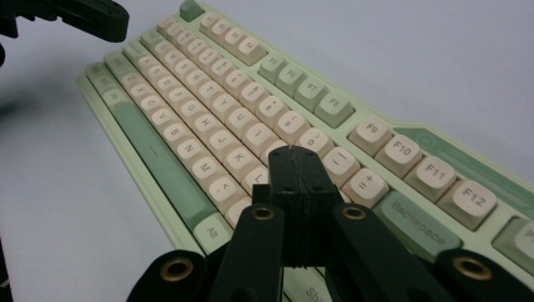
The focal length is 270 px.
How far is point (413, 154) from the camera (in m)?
0.139
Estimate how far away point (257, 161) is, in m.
0.162
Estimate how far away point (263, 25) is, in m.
0.287
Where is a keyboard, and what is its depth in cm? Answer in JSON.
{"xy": [203, 98], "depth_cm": 19.6}
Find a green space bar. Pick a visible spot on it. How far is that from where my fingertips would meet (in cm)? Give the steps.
Where the fingertips would meet: pixel (288, 166), depth ≈ 11.2 cm
Green space bar: pixel (193, 205), depth ≈ 15.2 cm
Ahead = object depth - fingertip depth = 15.2 - 11.2 = 4.0 cm
Right of the fingertips ≈ -4.9 cm
Down from the fingertips ≈ 2.4 cm
Straight-line distance = √(ahead² + right² + down²) = √(4.0² + (-4.9)² + 2.4²) = 6.8 cm
